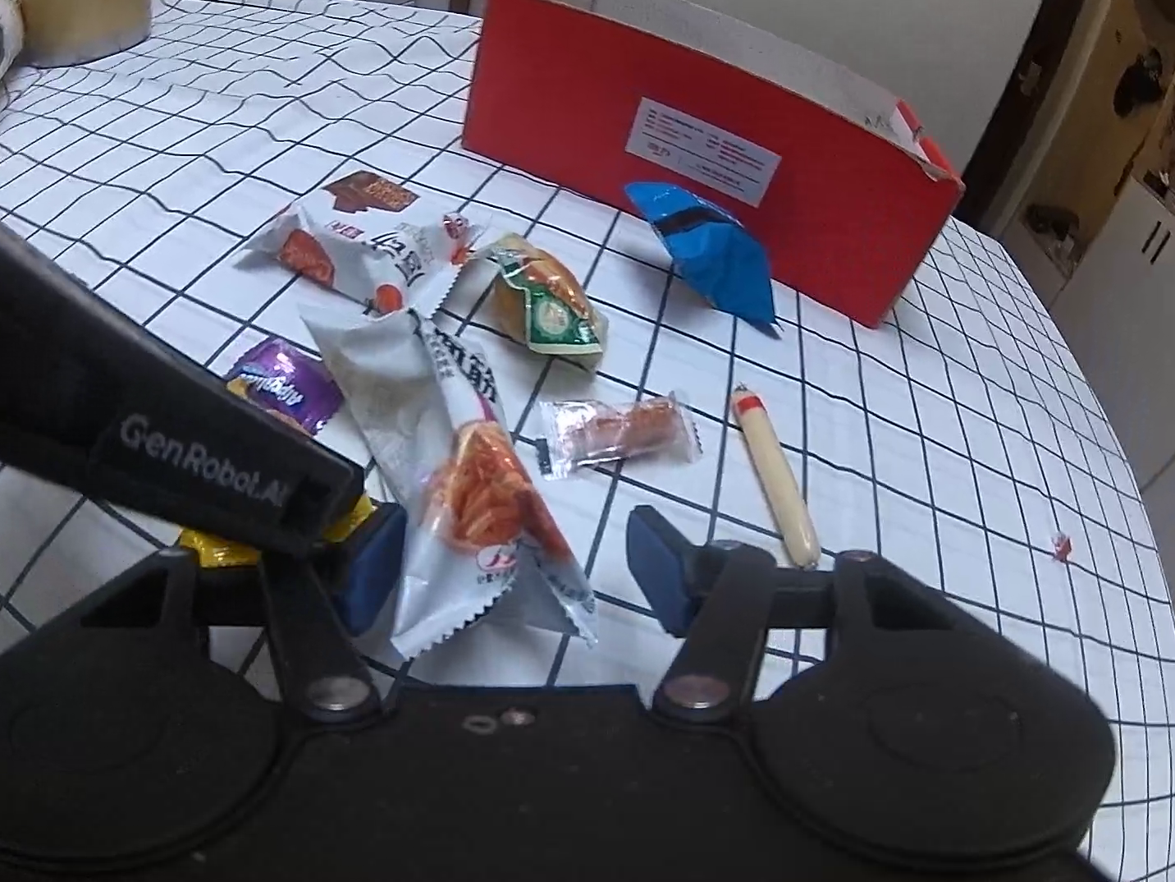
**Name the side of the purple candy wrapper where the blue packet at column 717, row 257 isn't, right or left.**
left

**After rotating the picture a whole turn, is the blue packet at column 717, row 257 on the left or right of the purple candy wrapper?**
right

